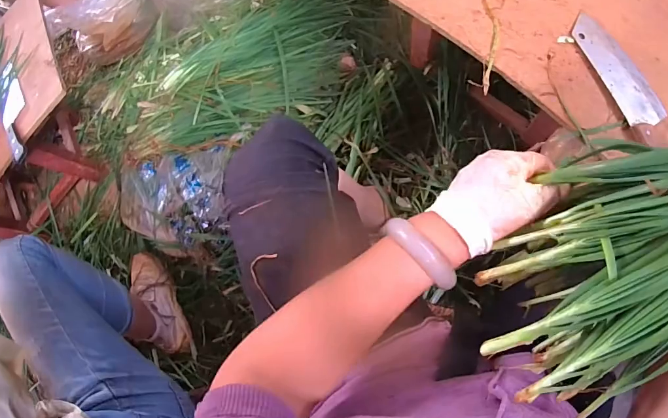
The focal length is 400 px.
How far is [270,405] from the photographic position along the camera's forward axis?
0.247m

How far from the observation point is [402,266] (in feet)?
1.014

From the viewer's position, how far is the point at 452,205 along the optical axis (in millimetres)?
316

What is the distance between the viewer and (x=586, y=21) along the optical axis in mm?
441

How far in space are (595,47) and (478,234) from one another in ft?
1.196

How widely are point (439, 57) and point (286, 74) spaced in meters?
0.313

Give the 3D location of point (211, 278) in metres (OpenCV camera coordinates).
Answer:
(-0.272, 0.152, 0.852)

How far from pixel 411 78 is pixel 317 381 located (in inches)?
26.59

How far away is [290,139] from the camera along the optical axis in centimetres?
46.3

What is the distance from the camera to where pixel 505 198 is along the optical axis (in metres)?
0.294

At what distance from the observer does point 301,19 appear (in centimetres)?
76.7

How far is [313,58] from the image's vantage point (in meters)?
0.788

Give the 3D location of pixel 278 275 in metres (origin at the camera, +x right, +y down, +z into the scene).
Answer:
(-0.061, 0.071, 0.430)

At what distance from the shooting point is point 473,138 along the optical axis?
0.797 metres

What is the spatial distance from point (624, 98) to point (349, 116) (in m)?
0.506

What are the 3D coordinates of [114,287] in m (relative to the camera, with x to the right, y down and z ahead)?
(-0.426, 0.148, 0.681)
